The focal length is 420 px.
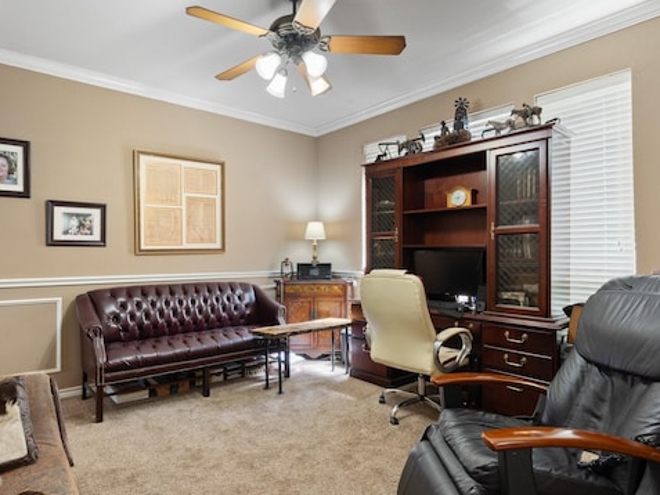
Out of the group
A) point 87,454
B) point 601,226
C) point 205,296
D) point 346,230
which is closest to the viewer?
point 87,454

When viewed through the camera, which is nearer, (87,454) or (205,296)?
(87,454)

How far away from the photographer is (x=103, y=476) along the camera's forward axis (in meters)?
2.29

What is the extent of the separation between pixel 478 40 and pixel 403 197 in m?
1.38

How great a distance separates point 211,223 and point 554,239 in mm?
3330

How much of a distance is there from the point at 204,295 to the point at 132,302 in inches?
28.8

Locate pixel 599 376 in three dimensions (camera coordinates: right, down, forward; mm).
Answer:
(1147, 555, 1872)

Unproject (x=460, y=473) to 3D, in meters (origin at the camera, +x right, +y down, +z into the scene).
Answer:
(0.49, 0.87, 1.63)

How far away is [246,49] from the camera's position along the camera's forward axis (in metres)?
3.46

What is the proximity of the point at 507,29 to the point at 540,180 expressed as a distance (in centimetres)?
120

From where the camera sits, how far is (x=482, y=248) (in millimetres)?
3666

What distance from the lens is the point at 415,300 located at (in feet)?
9.58

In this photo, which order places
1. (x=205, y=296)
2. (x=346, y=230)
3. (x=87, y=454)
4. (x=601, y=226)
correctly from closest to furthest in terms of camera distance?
(x=87, y=454) < (x=601, y=226) < (x=205, y=296) < (x=346, y=230)

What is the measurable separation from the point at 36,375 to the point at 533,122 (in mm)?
3612

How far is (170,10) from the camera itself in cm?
288

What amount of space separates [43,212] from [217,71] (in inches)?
79.2

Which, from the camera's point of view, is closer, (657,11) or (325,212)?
(657,11)

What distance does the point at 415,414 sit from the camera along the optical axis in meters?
3.29

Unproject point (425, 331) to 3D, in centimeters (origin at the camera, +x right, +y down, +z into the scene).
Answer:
(66, 59, 298)

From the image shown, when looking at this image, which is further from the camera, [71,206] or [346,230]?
[346,230]

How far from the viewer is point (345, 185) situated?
536 centimetres

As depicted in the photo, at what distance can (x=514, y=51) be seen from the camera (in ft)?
11.9

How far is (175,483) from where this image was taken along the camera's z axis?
224cm
